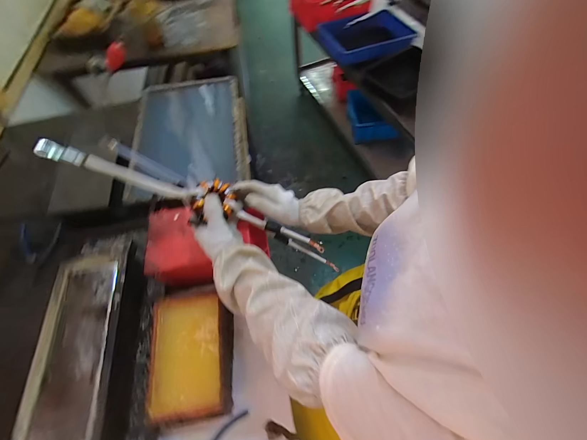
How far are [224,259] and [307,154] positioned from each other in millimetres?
1310

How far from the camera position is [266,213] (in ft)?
1.65

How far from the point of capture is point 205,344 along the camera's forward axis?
1.604 ft

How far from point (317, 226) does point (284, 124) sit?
167.1 centimetres

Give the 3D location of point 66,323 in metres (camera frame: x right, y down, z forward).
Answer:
(-0.418, 0.191, 0.482)

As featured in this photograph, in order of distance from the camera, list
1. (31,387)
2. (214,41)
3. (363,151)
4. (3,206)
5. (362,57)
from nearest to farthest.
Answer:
(31,387) → (3,206) → (214,41) → (362,57) → (363,151)

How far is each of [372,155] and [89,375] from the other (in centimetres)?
152.4

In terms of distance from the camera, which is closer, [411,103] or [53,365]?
[53,365]

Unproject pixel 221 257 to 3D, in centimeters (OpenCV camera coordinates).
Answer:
(-11.4, 6.0, 41.5)

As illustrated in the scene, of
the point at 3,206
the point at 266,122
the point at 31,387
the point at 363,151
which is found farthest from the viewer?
the point at 266,122

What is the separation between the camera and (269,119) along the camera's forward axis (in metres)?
2.00

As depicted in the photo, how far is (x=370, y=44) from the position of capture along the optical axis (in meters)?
1.25

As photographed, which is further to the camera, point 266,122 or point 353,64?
point 266,122

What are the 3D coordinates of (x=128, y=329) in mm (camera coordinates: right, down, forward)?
(-341, 227, 541)

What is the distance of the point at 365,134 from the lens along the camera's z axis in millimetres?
1492

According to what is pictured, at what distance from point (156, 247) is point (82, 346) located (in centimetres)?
20.7

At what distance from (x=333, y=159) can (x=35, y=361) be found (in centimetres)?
147.4

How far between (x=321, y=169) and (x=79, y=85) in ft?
4.05

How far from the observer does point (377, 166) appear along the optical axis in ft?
5.08

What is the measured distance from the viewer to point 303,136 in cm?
188.3

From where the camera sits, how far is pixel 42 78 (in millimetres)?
1052

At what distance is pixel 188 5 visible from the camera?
1.23m

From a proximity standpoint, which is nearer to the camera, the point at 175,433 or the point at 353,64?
the point at 175,433
